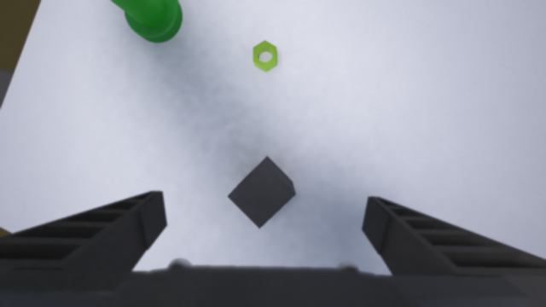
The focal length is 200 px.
Query: How far is the box seen at (x=263, y=192) to the nut seen at (x=265, y=49)?
A. 37 centimeters
B. 23 centimeters
Result: B.
Query: Which is the far one, the nut seen at (x=265, y=49) or the box seen at (x=263, y=192)?
A. the box
B. the nut
Result: B.
Query: What's the range from the camera to the point at (x=319, y=96)?
A. 65 centimeters
B. 34 centimeters
C. 18 centimeters
D. 10 centimeters
Result: B.
Query: Depth estimate for the point at (x=534, y=67), please.
A. 6 centimeters
B. 10 centimeters
C. 33 centimeters
D. 18 centimeters
Result: C.
